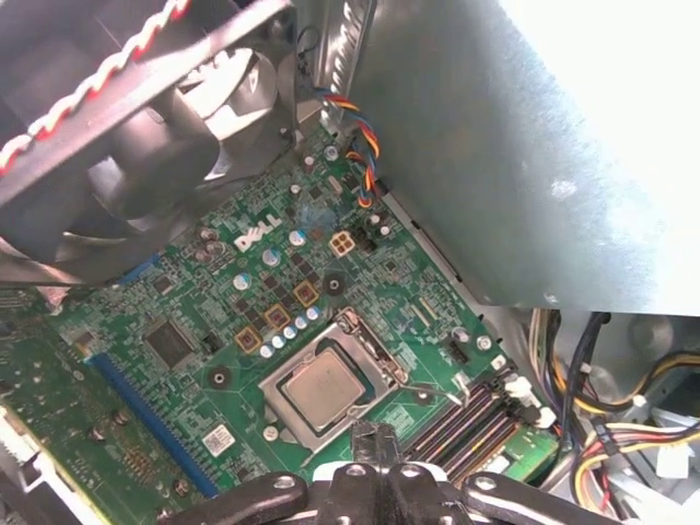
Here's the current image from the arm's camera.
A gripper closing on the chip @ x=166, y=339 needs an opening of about 21 mm.
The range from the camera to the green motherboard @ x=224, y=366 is 220 mm.
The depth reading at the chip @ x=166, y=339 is 217 mm.
